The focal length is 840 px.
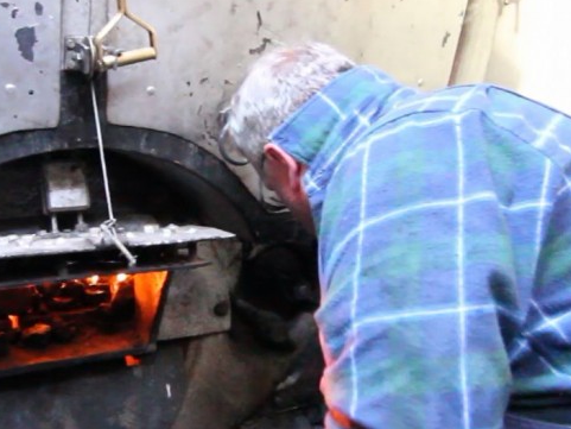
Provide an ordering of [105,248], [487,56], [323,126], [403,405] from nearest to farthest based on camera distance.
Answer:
[403,405] → [323,126] → [105,248] → [487,56]

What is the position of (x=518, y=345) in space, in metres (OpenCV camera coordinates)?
(0.24, 0.13, 0.83)

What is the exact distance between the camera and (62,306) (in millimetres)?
2135

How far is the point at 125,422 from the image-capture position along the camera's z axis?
83.1 inches

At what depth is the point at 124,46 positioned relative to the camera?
169 cm

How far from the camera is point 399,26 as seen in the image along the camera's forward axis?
201 cm

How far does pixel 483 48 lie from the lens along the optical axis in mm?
2315

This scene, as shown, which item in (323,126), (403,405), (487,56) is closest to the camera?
(403,405)

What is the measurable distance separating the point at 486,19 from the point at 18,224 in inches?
52.0

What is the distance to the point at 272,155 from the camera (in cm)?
109

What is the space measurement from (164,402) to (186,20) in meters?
0.98

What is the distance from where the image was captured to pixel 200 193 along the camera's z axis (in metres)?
2.01

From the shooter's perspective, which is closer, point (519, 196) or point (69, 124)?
point (519, 196)

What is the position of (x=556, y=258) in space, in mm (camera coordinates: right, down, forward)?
(276, 45, 831)

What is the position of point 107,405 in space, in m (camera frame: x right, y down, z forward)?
(-0.44, 0.47, 2.09)

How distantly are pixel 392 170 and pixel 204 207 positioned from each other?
1.28 meters

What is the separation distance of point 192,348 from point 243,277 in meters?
0.24

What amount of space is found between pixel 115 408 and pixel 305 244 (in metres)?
0.62

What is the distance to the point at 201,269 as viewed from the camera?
2220 mm

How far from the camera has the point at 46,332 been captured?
203cm

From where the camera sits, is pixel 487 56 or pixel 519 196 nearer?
pixel 519 196

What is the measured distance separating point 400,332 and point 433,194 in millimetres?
136
